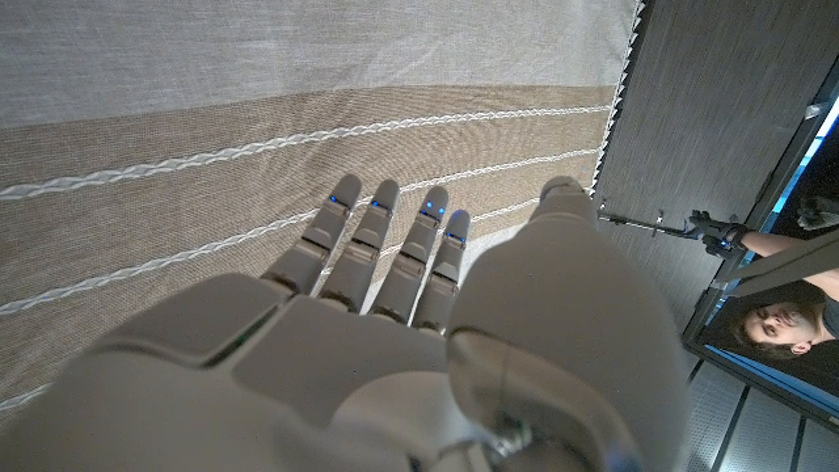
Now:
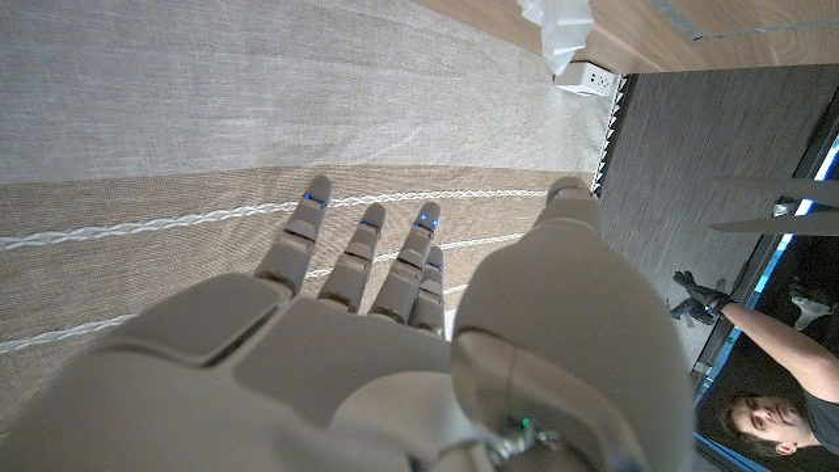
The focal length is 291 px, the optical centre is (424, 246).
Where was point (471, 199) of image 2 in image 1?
[492, 121]
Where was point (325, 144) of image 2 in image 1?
[347, 66]
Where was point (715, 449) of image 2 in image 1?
[731, 360]
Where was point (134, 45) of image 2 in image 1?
out of view
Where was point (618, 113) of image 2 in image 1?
[643, 13]
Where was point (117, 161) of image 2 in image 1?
[153, 94]
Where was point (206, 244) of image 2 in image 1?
[246, 179]
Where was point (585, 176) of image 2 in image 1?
[606, 90]
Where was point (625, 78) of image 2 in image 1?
out of view
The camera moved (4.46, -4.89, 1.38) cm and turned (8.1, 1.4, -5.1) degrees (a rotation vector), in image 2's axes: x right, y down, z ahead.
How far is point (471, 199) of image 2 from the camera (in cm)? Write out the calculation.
Match in image 1: (492, 121)
Lens distortion: small, but non-square pixels can throw off triangulation
Depth: about 64.4 cm
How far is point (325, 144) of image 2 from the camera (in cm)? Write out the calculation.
Match in image 1: (347, 66)
Lens distortion: small, but non-square pixels can throw off triangulation
Depth: about 43.5 cm
